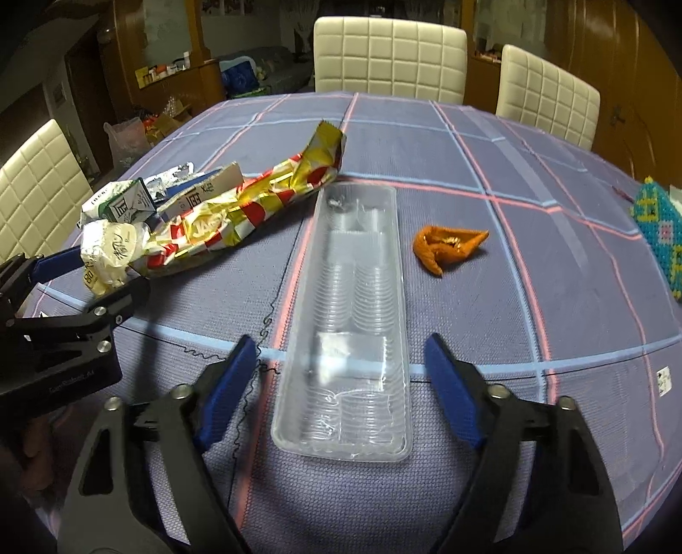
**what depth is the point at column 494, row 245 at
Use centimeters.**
17.2

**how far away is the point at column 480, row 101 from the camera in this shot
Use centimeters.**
52.9

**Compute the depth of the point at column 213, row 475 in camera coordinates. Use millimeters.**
85

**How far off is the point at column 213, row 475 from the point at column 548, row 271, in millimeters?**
251

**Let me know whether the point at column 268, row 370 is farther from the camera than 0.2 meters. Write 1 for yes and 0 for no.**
0

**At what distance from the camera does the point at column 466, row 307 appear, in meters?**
0.141

